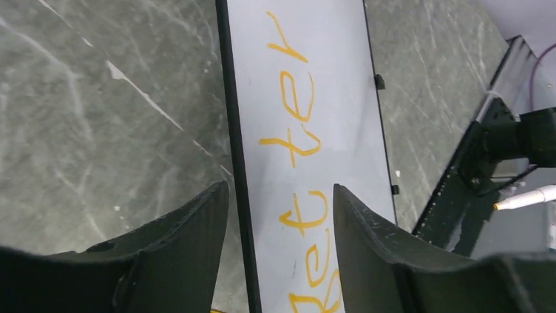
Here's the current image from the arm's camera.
Q1. From which side should air be blown at the marker seen at (549,192) to move it toward the photo's middle, left or right?
A. right
B. left
A1. A

Q2. Seen from the wrist camera, if the arm fetches the marker seen at (549,192) and brings it back to the gripper's starting point, is the trip out a move to the left?
A. yes
B. no
A2. B

